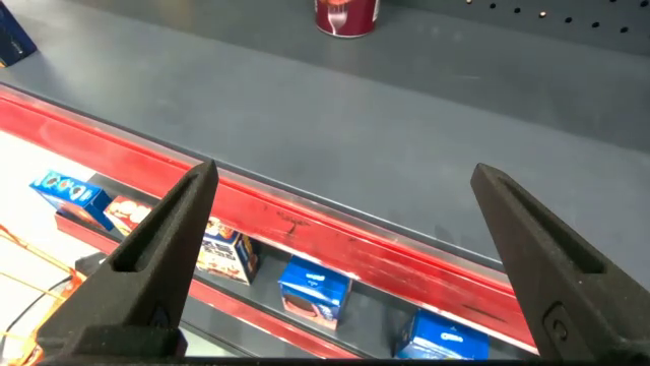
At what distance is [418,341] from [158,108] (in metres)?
0.403

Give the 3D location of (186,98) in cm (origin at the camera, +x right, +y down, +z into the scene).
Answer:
(-12.4, -7.5, 30.1)

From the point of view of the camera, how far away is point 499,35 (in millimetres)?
376

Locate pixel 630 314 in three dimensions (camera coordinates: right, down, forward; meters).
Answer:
(0.062, 0.027, 0.067)

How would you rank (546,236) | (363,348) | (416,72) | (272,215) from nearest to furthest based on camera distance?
(546,236)
(272,215)
(416,72)
(363,348)

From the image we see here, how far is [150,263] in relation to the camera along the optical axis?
3.04 inches

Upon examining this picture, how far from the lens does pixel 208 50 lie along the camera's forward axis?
0.345m

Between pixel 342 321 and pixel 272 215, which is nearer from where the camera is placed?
pixel 272 215

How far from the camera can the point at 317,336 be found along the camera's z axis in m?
0.547

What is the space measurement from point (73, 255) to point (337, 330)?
1.046 metres

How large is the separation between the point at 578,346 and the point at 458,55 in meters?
0.338

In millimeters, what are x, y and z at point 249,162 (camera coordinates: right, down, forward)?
(-58, -15, 260)

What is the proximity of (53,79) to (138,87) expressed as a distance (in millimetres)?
85

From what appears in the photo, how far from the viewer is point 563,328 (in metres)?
0.077

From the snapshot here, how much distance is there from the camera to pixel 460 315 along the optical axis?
0.239 m

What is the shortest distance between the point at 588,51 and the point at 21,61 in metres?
0.589

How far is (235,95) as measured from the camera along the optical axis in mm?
305

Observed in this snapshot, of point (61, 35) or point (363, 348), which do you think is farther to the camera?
point (363, 348)

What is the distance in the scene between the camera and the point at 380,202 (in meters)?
0.241

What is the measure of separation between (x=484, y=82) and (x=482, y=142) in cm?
8.4

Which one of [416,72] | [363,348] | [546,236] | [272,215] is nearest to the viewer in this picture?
[546,236]

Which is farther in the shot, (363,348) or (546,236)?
(363,348)

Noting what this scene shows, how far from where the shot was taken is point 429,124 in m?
0.290
